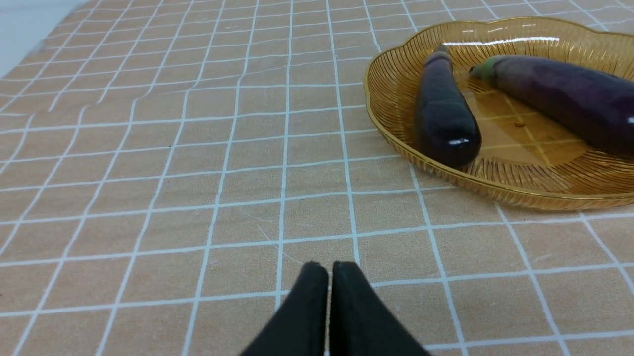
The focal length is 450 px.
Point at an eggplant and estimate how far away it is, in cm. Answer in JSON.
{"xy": [448, 136], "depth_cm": 29.0}
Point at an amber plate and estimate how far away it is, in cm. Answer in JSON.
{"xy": [538, 169], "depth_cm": 31.4}
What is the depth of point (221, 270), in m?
0.272
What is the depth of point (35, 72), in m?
0.488
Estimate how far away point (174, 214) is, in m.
0.311
